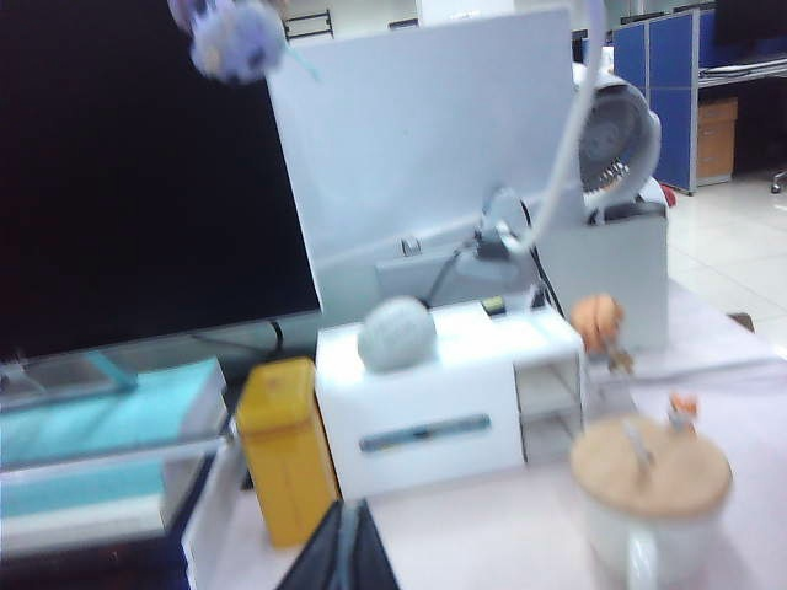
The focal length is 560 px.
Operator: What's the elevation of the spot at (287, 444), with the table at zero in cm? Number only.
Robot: 10.4
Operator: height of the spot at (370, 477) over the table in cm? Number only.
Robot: 2.5
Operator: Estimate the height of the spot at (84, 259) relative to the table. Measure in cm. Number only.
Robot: 26.2
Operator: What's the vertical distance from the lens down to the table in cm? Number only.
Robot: 35.8
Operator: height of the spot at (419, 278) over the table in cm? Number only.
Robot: 14.6
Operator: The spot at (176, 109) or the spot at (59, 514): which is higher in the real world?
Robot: spot at (176, 109)
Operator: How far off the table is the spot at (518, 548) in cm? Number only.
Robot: 0.0
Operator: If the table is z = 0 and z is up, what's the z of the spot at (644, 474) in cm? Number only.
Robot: 8.5
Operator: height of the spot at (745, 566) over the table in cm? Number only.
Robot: 0.0
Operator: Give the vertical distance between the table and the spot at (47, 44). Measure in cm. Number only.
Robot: 41.9
